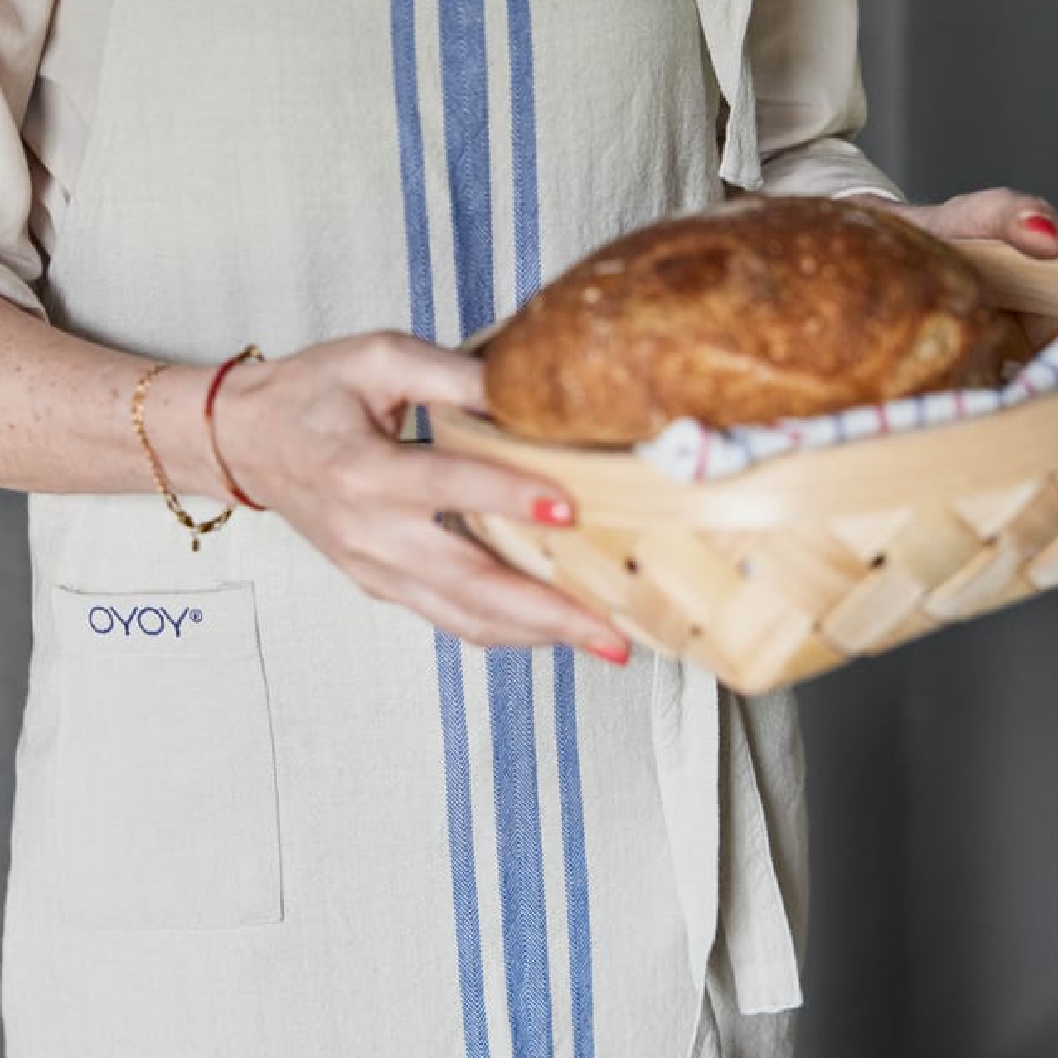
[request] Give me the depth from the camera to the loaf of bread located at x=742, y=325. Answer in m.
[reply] Maybe 1.307m.
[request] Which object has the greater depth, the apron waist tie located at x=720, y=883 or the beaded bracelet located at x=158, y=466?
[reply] The apron waist tie is more distant.
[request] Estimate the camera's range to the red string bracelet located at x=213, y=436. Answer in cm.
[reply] It's 141.7cm away.
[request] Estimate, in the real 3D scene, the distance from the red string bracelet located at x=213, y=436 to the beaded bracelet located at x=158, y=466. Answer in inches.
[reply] Looks like 2.2in.
